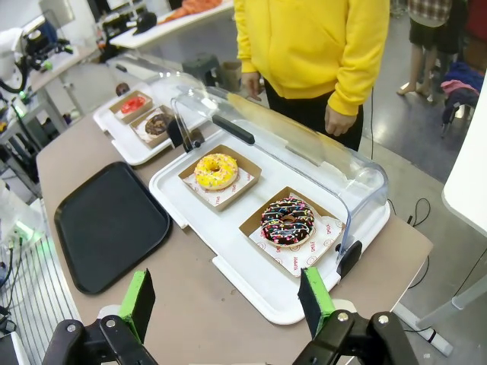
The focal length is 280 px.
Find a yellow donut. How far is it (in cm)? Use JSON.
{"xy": [217, 170], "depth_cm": 58.5}
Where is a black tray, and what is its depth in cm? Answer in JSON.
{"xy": [110, 222], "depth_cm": 59.8}
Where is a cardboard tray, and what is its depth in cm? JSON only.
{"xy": [244, 163], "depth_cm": 59.7}
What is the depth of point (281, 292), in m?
0.427
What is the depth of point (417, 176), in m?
1.416
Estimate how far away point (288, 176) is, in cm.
56.5
